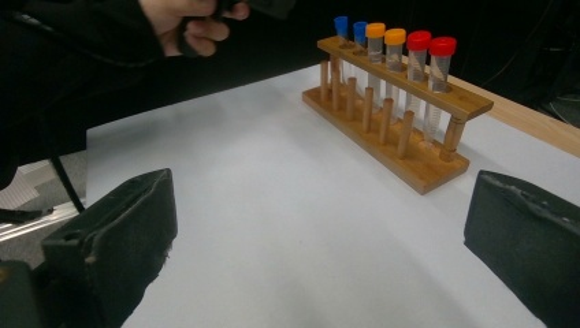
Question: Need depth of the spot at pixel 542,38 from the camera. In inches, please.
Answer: 46 in

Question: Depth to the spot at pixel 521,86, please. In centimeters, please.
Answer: 132 cm

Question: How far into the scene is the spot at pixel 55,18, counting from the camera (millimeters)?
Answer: 275 mm

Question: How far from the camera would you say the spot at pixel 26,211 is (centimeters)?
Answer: 125 cm

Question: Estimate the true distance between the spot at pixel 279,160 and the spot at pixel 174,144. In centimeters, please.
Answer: 15 cm

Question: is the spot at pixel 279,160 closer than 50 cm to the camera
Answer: yes

